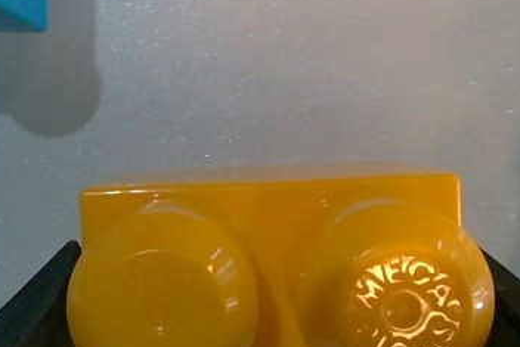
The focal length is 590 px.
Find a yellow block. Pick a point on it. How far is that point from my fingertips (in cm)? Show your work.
Where the fingertips would meet: pixel (267, 262), depth ≈ 10.2 cm
Yellow block: pixel (346, 270), depth ≈ 7.7 cm
Forward = object depth - fingertip depth = 7.7 - 10.2 = -2.5 cm
Right of the fingertips ≈ 0.8 cm
Down from the fingertips ≈ -0.4 cm
Distance = sqrt(forward^2 + right^2 + down^2) = sqrt((-2.5)^2 + 0.8^2 + (-0.4)^2) = 2.7 cm
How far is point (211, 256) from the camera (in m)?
0.079
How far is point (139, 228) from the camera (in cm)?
8.1
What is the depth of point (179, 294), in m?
0.078
